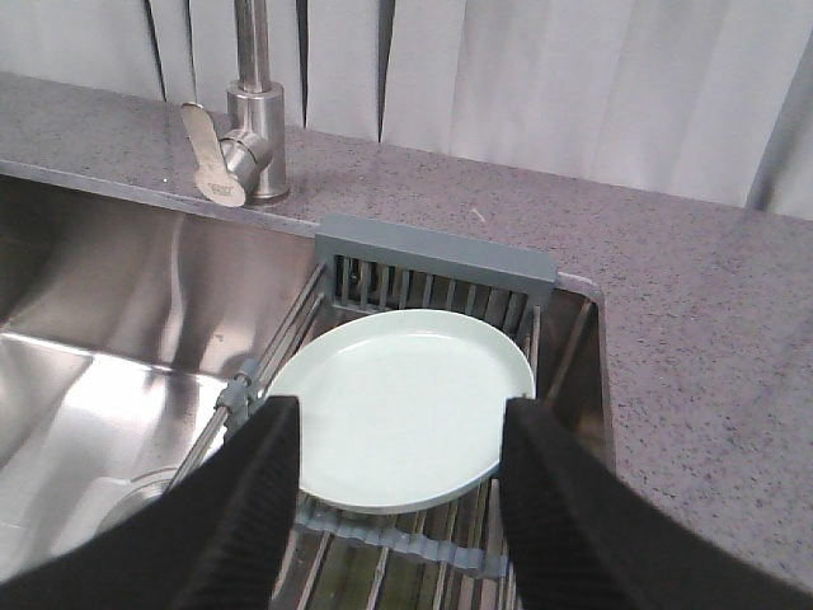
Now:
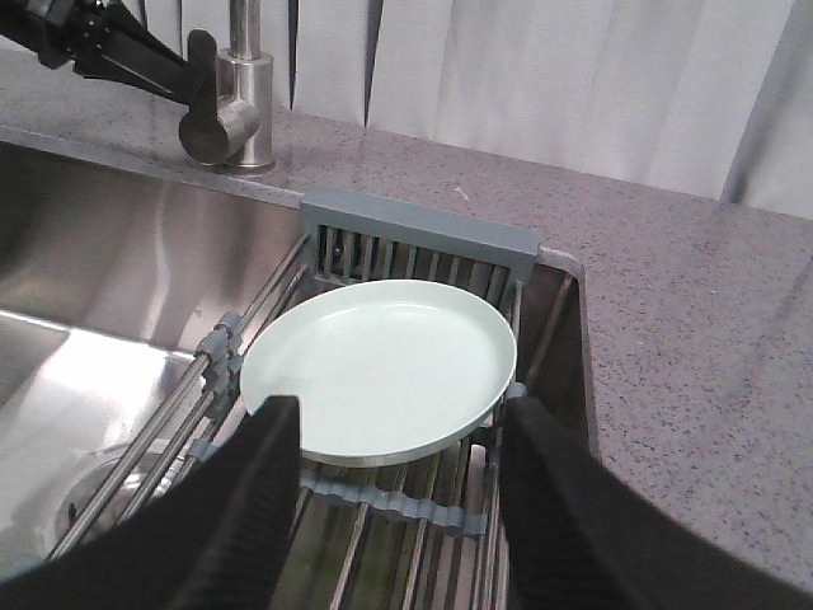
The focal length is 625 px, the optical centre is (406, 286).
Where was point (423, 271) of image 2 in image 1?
[440, 297]
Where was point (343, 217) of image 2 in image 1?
[359, 248]
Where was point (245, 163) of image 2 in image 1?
[260, 193]
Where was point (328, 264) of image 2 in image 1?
[345, 292]
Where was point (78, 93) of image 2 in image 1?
[93, 122]
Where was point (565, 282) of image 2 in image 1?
[585, 306]
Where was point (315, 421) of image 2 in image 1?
[334, 463]
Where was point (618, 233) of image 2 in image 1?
[637, 251]
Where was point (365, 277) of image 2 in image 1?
[382, 303]
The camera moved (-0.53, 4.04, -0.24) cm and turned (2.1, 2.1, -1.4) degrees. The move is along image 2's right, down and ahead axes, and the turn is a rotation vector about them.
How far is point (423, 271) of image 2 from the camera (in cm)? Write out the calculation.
Same point in image 1: (440, 297)
Lens distortion: small
With the camera's turn undone = (440, 297) rotated by (-2.1, -2.1, 1.4) degrees = (417, 320)
Shift in y = 320 - 271 = 49 px
Pixels from centre = 320 - 286 = 34 px
Depth = (focal length × move down - pixels from centre × move ahead) / shift = (625 × 4.04 - 34 × (-0.24)) / 49 = (2525 - (-8.16)) / 49 = 2533.16 / 49 = 51.7 cm
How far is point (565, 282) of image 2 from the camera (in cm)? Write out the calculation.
Same point in image 1: (585, 306)
Lens distortion: small
With the camera's turn undone = (585, 306) rotated by (-2.1, -2.1, 1.4) degrees = (560, 333)
Shift in y = 333 - 282 = 51 px
Pixels from centre = 333 - 286 = 47 px
Depth = (focal length × move down - pixels from centre × move ahead) / shift = (625 × 4.04 - 47 × (-0.24)) / 51 = (2525 - (-11.28)) / 51 = 2536.28 / 51 = 49.7 cm
